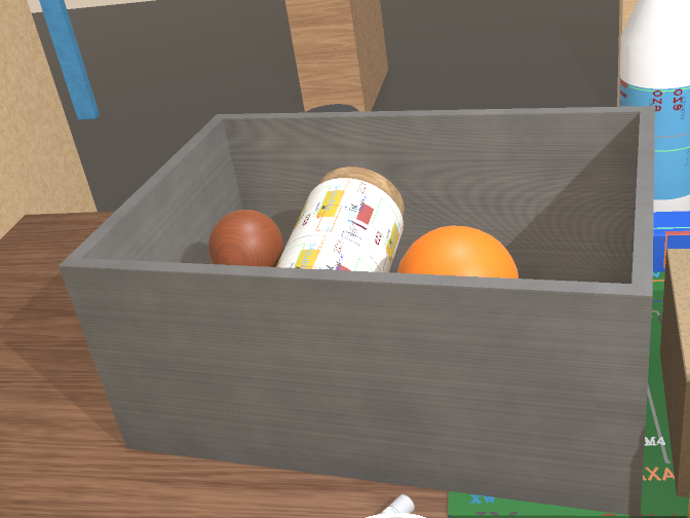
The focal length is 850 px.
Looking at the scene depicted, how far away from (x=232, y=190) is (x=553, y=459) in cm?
40.0

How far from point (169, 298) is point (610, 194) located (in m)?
0.37

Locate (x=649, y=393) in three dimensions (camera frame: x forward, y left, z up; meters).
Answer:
(0.632, -0.227, -0.100)

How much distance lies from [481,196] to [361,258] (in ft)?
0.59

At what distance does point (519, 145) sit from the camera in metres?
0.70

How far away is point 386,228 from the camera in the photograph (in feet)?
2.07

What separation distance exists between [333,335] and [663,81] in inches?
15.90

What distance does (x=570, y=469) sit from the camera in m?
0.54

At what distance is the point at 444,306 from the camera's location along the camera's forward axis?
1.627 feet

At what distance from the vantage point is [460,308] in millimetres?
493

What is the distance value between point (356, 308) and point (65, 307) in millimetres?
453

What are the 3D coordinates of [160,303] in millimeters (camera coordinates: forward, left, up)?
(565, 123, -30)

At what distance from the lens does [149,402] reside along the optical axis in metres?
0.62

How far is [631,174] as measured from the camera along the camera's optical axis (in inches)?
26.82

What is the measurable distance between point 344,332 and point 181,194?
24.3 centimetres

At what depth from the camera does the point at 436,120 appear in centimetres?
70.7

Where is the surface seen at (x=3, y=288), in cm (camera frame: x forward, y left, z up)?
(91.4, 37.0, -3.2)

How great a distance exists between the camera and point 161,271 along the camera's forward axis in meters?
0.55
